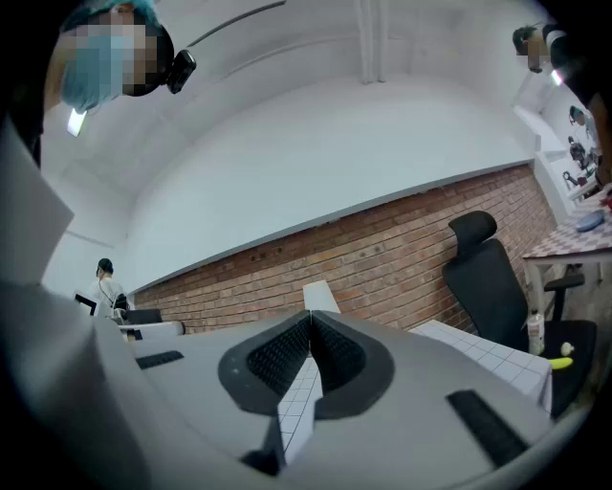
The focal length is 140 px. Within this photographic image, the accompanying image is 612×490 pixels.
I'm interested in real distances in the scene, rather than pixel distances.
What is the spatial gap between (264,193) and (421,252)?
974mm

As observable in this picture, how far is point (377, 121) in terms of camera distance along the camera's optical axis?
0.82 m

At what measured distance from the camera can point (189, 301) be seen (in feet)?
3.10

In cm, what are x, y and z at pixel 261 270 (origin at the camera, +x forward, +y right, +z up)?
(86.9, -29.8, -17.5)

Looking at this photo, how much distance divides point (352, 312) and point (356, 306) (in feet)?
0.12

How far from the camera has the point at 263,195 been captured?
33.00 inches

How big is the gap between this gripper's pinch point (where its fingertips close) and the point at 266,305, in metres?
0.81

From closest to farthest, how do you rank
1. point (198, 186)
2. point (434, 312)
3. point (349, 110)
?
point (434, 312) < point (349, 110) < point (198, 186)

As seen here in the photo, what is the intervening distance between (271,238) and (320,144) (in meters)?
0.69

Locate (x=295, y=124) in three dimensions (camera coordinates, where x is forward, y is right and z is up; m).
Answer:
(0.978, -0.108, 0.948)

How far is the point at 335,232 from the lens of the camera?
0.83m

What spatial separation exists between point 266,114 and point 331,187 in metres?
1.19

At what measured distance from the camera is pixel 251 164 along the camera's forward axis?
950 mm

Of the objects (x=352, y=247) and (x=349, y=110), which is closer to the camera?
(x=352, y=247)

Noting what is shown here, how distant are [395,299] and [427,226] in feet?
1.52

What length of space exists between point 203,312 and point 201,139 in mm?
1984

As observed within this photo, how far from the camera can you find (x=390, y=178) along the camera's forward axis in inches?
26.95

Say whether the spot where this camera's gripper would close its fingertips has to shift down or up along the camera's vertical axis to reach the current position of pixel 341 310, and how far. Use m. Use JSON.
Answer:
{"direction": "down", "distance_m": 0.304}

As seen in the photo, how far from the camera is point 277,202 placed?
80.0cm

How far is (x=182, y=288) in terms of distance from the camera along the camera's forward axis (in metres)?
1.00

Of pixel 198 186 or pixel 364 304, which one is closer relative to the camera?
pixel 364 304

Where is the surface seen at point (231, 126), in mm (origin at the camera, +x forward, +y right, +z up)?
(1223, -848, 1266)

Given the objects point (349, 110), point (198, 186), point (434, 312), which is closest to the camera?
point (434, 312)

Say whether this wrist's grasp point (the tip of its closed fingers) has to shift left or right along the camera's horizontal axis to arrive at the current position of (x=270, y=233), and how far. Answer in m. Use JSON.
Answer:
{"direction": "left", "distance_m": 0.203}

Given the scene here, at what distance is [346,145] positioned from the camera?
31.72 inches

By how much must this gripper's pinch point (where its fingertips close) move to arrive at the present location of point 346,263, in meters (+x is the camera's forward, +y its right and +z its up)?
(0.661, 0.209, -0.063)

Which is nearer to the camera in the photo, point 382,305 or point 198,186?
point 382,305
